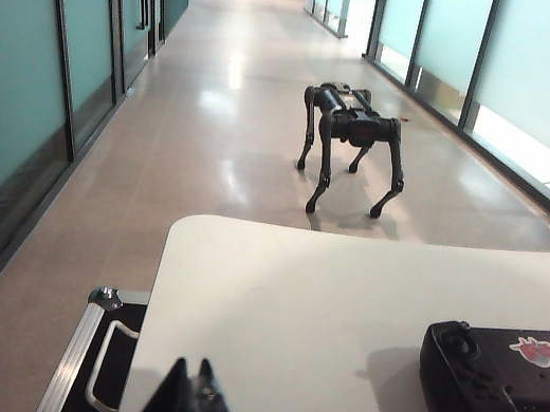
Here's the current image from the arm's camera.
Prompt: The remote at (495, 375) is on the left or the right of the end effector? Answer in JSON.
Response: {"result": "right"}

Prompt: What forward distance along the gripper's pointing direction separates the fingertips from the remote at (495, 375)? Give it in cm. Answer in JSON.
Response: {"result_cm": 18.7}

